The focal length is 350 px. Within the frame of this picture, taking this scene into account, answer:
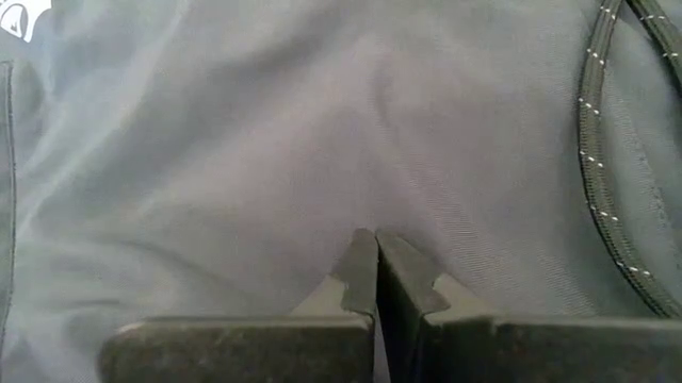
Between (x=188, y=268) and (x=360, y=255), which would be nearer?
(x=360, y=255)

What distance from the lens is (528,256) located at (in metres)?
0.105

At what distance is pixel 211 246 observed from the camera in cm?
12.1

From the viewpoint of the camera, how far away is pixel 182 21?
14.1 centimetres

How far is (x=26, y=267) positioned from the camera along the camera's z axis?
0.439 ft

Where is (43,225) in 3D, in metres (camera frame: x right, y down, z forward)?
(-0.118, 0.014, 0.136)

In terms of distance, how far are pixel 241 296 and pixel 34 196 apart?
103 millimetres

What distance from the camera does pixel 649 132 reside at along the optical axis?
10.2 cm

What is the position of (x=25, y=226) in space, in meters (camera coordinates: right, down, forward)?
(-0.127, 0.015, 0.139)

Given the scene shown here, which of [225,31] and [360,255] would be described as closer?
[360,255]

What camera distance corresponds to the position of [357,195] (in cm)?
11.6

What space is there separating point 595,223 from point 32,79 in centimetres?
23.0

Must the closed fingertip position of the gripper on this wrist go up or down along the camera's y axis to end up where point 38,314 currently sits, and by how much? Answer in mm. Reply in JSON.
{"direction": "down", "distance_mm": 28}

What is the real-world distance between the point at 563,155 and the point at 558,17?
48 millimetres

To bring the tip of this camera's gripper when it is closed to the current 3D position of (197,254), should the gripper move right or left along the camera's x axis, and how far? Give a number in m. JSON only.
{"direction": "left", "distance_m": 0.060}

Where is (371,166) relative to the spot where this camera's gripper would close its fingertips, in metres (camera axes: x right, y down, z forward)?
(0.000, -0.026, 0.005)

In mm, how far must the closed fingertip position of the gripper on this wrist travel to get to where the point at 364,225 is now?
8

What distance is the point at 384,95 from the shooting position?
0.118 metres

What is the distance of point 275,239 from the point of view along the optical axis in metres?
0.118

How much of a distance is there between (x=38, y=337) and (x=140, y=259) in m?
0.047

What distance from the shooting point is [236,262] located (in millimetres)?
119

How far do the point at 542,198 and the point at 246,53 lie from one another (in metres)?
0.115

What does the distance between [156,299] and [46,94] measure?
11.1cm

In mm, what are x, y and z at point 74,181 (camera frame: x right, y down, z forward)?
(-105, -3, 136)

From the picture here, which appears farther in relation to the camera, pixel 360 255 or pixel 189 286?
pixel 189 286
